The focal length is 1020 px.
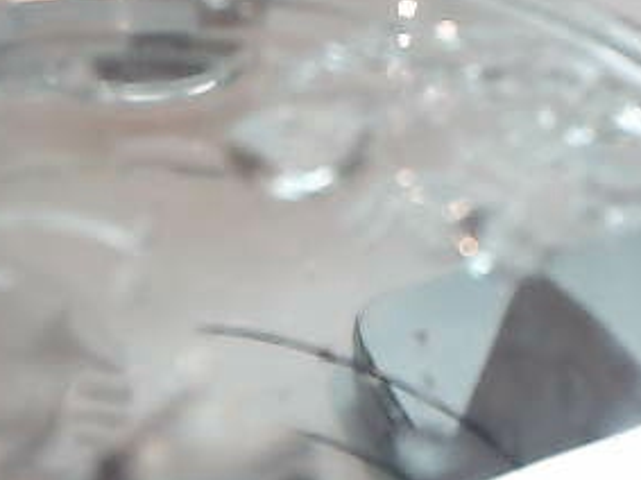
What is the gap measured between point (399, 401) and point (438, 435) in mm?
11

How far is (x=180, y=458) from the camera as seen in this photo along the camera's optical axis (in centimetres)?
19.5

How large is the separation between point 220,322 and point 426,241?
5.3cm

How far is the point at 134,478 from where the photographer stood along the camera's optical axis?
7.51 inches

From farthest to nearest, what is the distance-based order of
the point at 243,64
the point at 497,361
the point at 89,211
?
the point at 243,64, the point at 89,211, the point at 497,361

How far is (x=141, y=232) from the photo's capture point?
0.242 m

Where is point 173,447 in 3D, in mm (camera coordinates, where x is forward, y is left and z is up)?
(197, 28, -40)

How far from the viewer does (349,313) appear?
0.225 meters

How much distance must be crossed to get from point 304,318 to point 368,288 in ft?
0.053

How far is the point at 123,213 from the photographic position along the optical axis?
24.6 centimetres

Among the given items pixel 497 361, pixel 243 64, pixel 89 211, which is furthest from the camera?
pixel 243 64

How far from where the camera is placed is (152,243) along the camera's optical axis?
0.787 feet

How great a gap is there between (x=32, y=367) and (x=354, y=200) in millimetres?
87

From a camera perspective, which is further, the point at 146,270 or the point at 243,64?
the point at 243,64

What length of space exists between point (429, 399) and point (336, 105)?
0.319 ft

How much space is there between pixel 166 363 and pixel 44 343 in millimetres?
26

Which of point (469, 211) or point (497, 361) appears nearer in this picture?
point (497, 361)

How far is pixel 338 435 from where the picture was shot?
20.3 cm

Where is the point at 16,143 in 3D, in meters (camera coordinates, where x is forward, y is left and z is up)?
(0.259, 0.076, 0.024)

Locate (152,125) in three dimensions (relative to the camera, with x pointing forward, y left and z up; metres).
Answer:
(0.264, 0.043, 0.029)

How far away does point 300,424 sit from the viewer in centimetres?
20.5

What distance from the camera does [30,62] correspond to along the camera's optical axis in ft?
0.888
